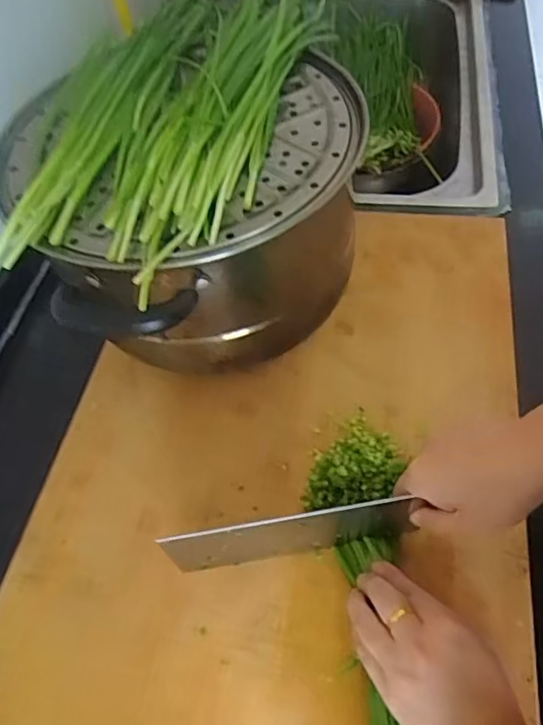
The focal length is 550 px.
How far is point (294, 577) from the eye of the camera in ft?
1.33

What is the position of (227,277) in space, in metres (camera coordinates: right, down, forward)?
(-0.031, -0.062, 0.398)

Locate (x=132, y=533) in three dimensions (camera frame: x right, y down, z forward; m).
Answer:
(-0.107, 0.132, 0.438)

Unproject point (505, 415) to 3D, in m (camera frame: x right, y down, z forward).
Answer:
(0.198, 0.044, 0.452)

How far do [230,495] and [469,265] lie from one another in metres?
0.33

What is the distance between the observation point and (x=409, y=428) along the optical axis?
0.45 m

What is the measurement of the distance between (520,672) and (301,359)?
292 millimetres

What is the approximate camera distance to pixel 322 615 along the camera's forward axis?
386 mm

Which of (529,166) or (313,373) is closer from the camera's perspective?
(313,373)

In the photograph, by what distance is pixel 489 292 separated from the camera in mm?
537

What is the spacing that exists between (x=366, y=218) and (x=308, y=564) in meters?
0.36

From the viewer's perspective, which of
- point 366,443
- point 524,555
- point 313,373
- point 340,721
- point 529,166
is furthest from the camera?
point 529,166

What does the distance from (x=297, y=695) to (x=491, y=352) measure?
1.057ft

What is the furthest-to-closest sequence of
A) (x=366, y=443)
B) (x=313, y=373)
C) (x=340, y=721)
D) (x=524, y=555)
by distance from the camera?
(x=313, y=373)
(x=366, y=443)
(x=524, y=555)
(x=340, y=721)

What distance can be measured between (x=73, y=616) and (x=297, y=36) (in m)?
0.49

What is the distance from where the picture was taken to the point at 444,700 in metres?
0.31

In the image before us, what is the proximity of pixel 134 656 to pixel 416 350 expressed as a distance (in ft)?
1.09

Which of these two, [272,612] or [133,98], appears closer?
[272,612]

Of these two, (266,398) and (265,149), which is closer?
(265,149)

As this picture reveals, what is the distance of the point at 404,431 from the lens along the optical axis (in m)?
0.45

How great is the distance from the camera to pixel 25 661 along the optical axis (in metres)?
0.39

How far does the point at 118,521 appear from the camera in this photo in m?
0.45

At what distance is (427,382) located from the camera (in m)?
0.48
